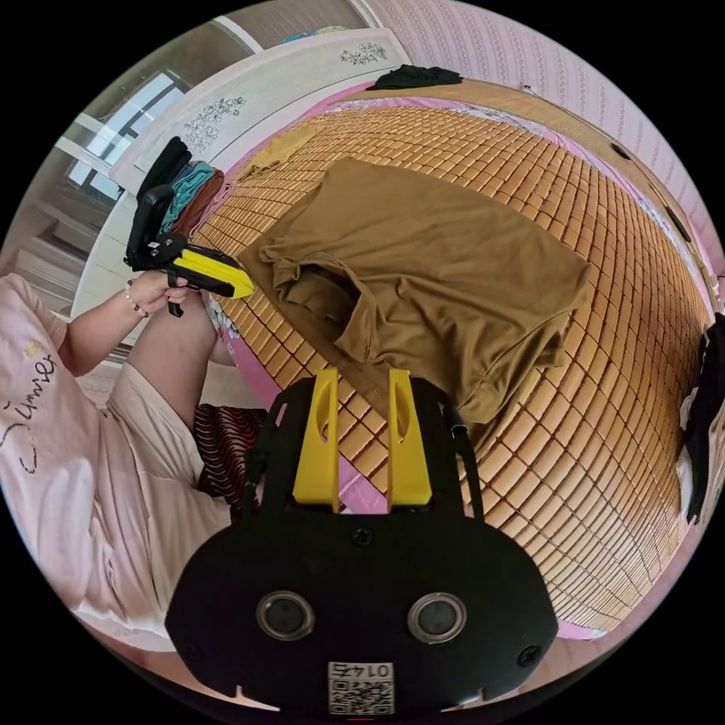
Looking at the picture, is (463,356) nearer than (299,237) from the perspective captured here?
Yes

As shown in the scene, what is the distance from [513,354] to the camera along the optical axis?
0.495ft

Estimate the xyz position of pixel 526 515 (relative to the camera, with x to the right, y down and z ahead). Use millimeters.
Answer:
(155, 136, 136)

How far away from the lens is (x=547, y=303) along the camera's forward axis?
146 millimetres

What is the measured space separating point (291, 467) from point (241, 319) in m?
0.284

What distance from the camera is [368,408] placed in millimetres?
198

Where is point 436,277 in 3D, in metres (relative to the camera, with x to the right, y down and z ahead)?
(0.071, -0.091, 0.188)

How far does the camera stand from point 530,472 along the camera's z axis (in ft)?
0.473

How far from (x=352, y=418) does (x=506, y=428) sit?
0.145 meters

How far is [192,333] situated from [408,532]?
0.467 metres

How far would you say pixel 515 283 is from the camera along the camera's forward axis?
0.161 meters

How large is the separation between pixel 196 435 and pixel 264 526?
362mm

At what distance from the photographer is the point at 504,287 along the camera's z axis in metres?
0.164

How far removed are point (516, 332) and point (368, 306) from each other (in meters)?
0.137

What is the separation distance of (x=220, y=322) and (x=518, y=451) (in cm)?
44.8

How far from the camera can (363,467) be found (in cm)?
19.0

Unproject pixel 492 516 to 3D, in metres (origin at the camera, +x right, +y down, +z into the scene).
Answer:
(0.119, 0.134, 0.147)

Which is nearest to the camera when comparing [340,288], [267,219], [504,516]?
[504,516]

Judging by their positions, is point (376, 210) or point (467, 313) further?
point (376, 210)

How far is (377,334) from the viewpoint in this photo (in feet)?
0.635

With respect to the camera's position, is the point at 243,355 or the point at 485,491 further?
the point at 243,355

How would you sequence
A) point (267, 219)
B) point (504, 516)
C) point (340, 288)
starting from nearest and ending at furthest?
1. point (504, 516)
2. point (340, 288)
3. point (267, 219)

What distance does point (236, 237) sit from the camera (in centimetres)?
33.8
